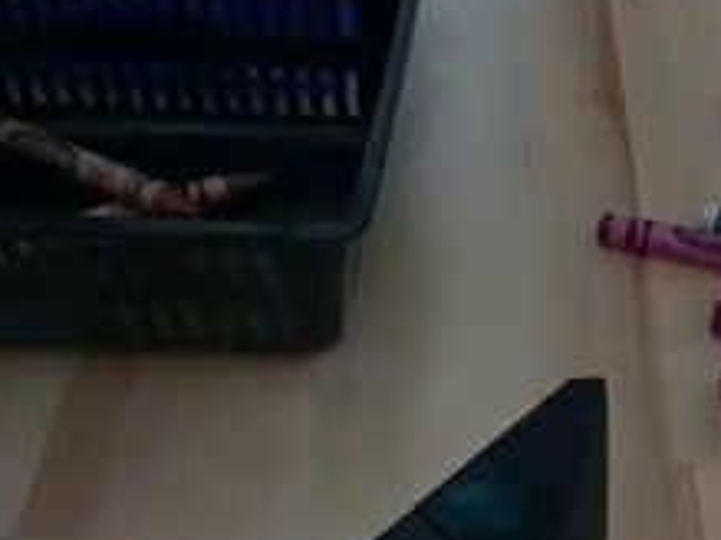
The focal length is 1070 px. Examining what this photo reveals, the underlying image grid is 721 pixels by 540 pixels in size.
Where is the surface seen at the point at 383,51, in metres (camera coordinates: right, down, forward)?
(0.007, -0.061, 0.306)

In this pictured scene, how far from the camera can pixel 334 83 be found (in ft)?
1.03

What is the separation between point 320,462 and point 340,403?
0.053 feet

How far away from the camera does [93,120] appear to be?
1.098ft

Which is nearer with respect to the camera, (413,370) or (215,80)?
(413,370)

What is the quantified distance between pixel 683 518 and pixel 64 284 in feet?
0.47

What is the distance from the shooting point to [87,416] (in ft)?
0.86

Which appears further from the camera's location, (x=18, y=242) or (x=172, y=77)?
(x=172, y=77)

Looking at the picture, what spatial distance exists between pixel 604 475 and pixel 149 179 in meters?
0.22

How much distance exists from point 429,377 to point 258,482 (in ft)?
0.15

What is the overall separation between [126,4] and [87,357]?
0.10 meters

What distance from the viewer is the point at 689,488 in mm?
227

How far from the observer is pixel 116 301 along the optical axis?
10.09 inches

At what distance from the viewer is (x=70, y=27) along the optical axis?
1.049 feet

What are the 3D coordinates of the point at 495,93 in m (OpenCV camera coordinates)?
(0.043, -0.055, 0.336)

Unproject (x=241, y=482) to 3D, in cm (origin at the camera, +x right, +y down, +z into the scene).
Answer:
(-2.3, 4.5, 24.4)

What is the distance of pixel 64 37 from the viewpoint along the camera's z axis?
32.2 centimetres

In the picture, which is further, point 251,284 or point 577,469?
point 251,284

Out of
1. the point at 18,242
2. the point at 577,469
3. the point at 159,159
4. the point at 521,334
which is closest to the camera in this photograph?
the point at 577,469

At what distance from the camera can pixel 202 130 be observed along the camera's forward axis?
0.33m

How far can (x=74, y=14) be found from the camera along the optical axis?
0.32 m

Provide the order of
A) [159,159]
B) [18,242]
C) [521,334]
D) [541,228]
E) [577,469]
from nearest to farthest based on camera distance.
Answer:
[577,469], [18,242], [521,334], [541,228], [159,159]

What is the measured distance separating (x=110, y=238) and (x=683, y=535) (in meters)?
0.13
